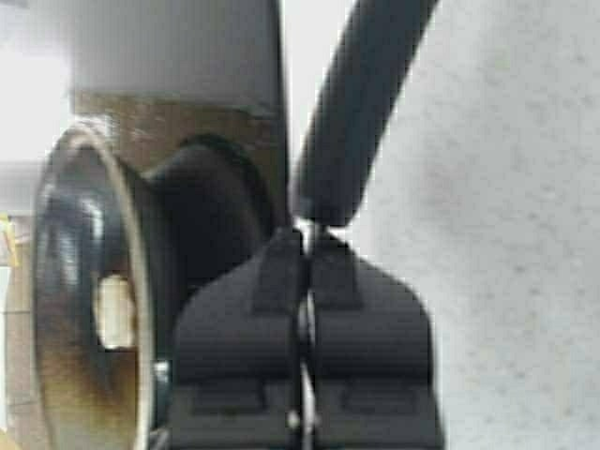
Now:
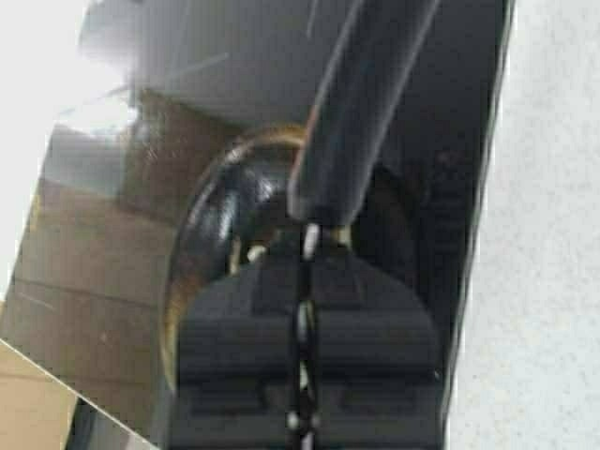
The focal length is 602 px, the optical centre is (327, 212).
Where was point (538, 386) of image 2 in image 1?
out of view
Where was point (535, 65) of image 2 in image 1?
out of view
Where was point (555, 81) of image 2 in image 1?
out of view
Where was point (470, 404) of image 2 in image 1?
out of view
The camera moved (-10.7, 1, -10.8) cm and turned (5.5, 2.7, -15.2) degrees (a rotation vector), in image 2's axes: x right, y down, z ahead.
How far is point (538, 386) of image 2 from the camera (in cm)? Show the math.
In image 1: out of view, so can't triangulate
Estimated depth ≈ 25.7 cm
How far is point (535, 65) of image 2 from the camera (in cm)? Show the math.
In image 1: out of view, so can't triangulate
Estimated depth ≈ 29.8 cm
